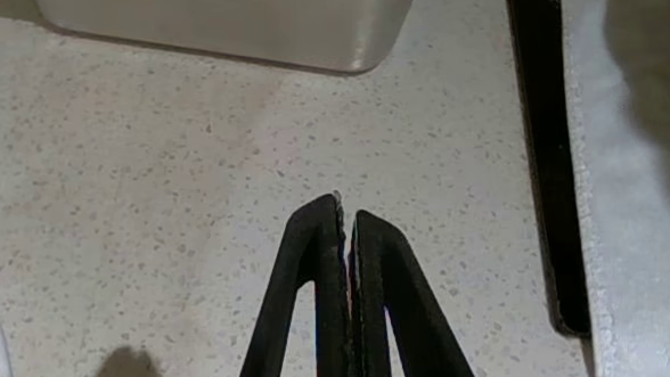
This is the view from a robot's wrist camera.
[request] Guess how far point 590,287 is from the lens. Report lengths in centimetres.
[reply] 34.7 centimetres
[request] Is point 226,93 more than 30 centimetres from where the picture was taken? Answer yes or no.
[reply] Yes
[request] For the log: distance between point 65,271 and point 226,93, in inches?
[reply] 5.3 inches
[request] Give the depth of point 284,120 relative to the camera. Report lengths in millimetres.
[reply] 396 millimetres
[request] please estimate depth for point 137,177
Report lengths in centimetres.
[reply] 35.7 centimetres
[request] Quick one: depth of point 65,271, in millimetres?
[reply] 319 millimetres
